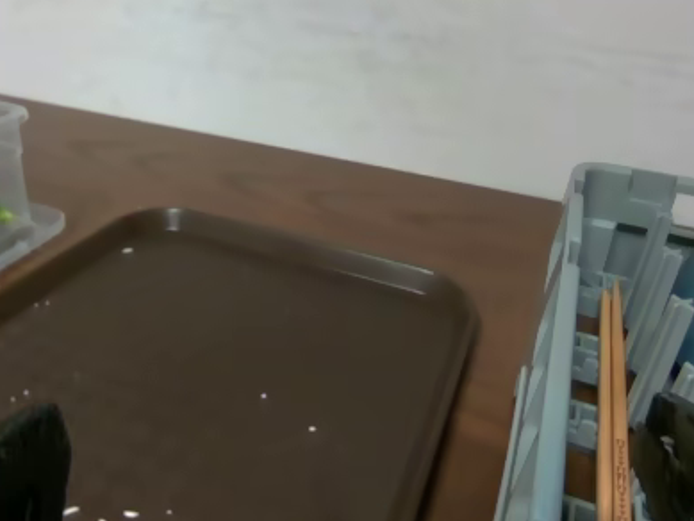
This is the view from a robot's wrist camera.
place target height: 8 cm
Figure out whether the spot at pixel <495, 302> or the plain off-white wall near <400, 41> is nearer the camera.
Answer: spot at pixel <495, 302>
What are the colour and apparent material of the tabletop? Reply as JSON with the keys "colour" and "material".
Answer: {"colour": "brown", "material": "wood or wood-look"}
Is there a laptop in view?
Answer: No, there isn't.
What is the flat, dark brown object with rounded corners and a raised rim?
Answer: It is a serving tray.
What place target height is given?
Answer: The place target height is given as 8 cm.
